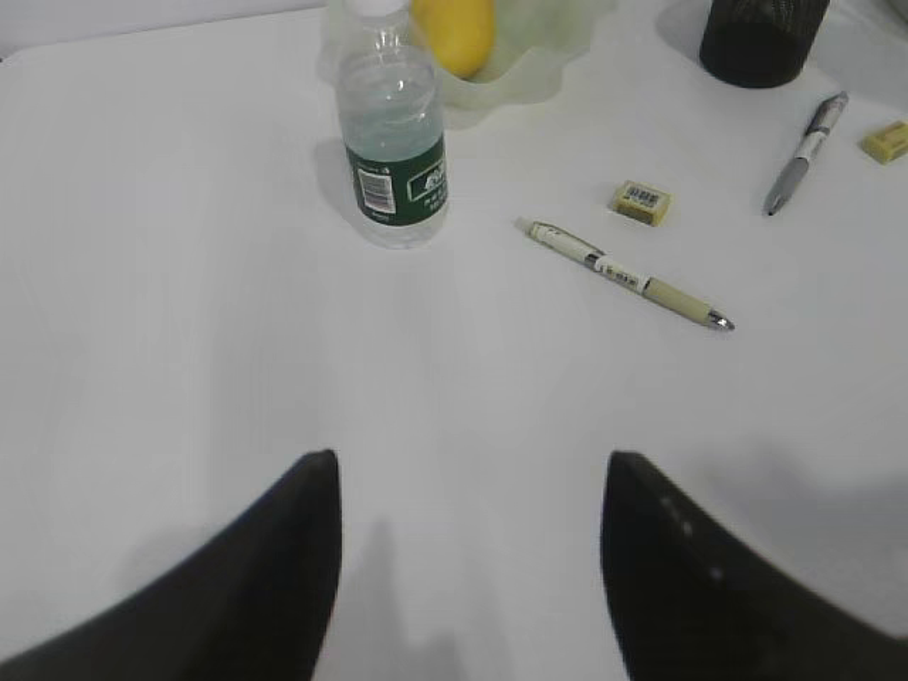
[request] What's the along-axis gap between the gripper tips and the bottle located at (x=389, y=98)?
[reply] 11.2 inches
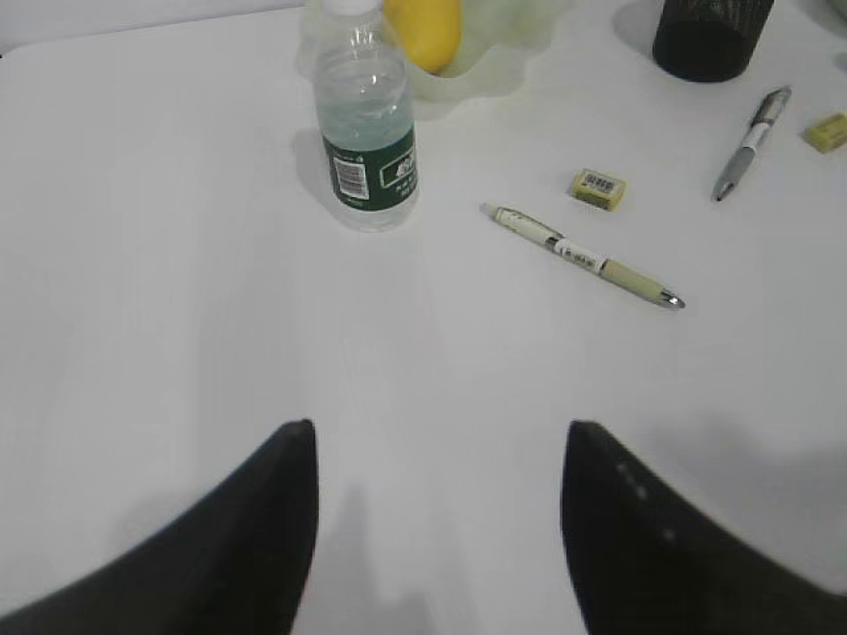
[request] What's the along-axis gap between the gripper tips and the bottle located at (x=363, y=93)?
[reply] 11.2 inches
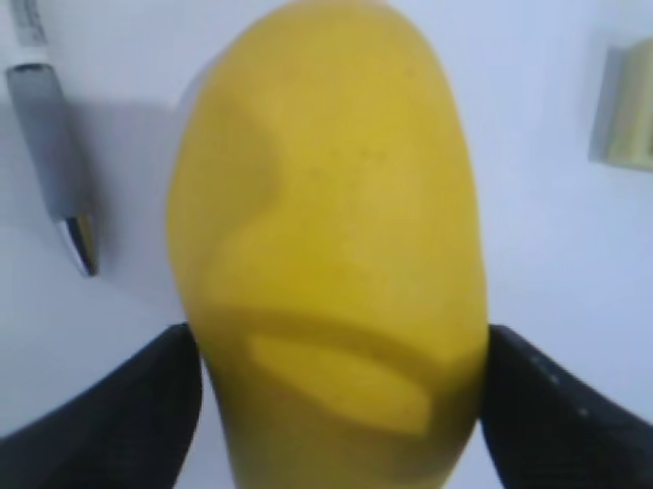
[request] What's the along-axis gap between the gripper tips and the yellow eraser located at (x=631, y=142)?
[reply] 1.1 inches
